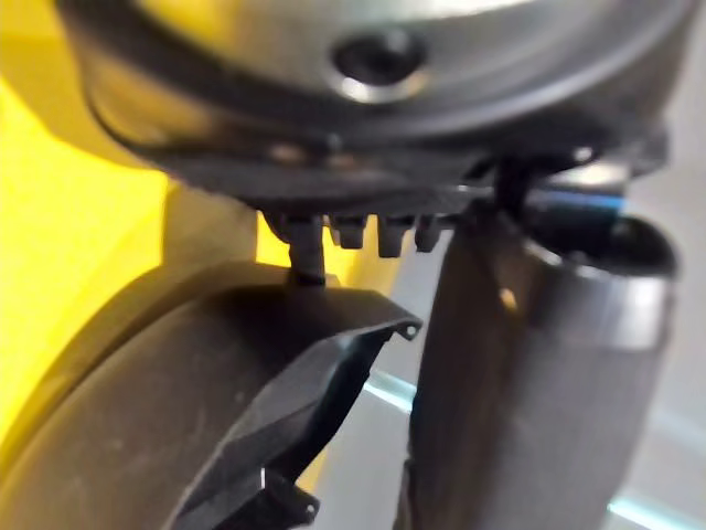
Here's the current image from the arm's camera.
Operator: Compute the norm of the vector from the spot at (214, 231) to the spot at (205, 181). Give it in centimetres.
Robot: 5.0 centimetres
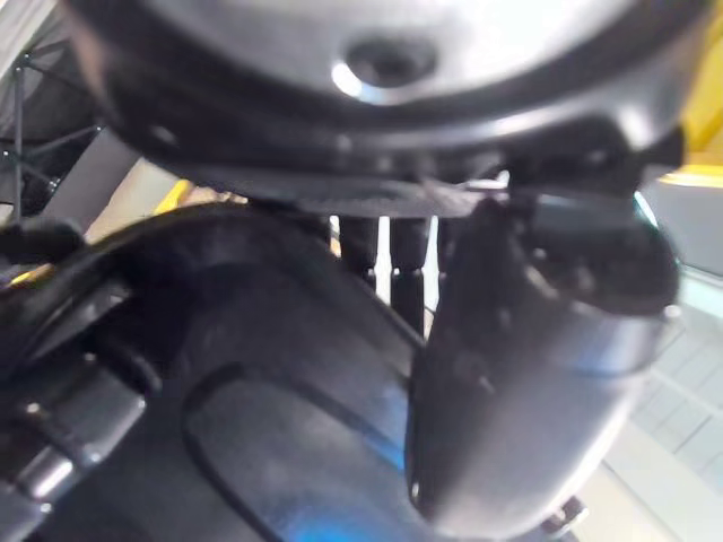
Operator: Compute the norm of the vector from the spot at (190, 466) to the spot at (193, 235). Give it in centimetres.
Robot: 6.5 centimetres
